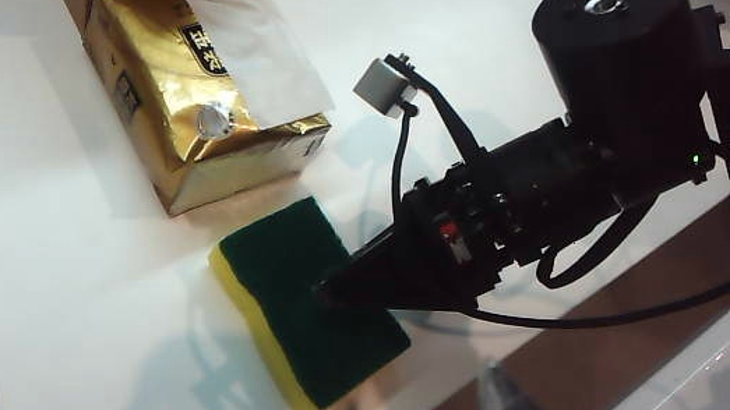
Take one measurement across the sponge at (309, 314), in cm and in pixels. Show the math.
Actual size ≈ 10.2 cm
Endpoints: (249, 226), (357, 384)
Size in the image = √((357 − 249)² + (384 − 226)²) = 191 px
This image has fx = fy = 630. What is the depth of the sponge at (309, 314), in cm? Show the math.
Distance from the camera = focal length × actual size / size in the image = 630 × 10.2 / 191 = 33.6 cm
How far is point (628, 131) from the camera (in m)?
0.282
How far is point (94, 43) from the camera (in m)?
0.399
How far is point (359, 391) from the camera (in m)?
0.356
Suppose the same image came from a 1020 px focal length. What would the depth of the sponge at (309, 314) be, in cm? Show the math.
Distance from the camera = focal length × actual size / size in the image = 1020 × 10.2 / 191 = 54.5 cm
